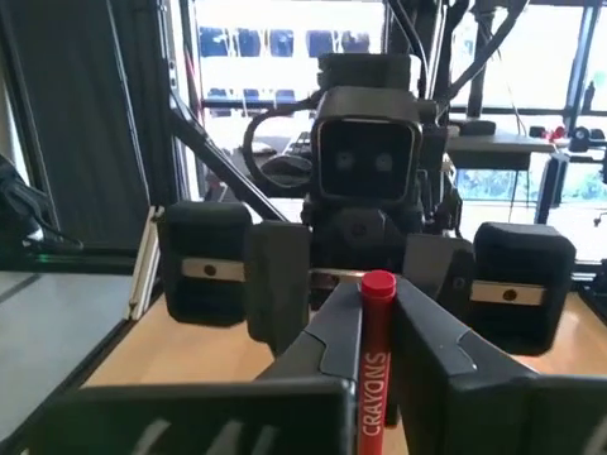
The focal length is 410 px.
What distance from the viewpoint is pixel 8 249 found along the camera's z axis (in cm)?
63.3

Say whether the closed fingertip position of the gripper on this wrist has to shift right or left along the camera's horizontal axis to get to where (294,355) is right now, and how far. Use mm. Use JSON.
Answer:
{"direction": "left", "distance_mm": 22}

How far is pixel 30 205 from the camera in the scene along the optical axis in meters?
0.638

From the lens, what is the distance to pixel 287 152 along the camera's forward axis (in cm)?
101.6

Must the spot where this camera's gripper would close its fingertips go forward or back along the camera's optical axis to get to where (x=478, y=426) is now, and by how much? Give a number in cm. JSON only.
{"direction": "back", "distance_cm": 6.2}

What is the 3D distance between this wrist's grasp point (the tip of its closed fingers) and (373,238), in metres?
0.074

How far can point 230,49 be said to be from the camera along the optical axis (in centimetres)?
329.3

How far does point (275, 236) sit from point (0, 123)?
2930mm

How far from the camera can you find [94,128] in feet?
8.368

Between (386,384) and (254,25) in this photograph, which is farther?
(254,25)

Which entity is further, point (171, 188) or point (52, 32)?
point (52, 32)

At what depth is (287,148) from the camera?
3.473 feet

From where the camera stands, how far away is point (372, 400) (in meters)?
0.098

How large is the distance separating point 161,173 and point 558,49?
11.430 ft

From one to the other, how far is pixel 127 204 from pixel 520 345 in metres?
2.813

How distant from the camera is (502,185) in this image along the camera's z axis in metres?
3.129

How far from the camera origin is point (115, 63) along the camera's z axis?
7.988 ft

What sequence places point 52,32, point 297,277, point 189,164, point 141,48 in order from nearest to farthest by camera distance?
point 297,277, point 141,48, point 189,164, point 52,32

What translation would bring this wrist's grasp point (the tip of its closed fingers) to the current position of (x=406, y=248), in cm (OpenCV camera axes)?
(2.3, -1.0, 5.9)

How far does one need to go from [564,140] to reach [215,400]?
8.459ft

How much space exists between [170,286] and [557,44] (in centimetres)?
369.9

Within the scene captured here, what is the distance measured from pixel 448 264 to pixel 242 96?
11.265ft

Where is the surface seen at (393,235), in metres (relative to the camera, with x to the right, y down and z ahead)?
(0.040, 0.004, 0.179)

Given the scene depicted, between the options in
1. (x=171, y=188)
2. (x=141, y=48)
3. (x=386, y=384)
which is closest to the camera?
(x=386, y=384)

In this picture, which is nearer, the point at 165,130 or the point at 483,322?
the point at 483,322

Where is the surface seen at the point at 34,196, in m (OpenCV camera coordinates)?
(-0.399, -0.046, 0.645)

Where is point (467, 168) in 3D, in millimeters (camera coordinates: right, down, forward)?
(388, -139, 941)
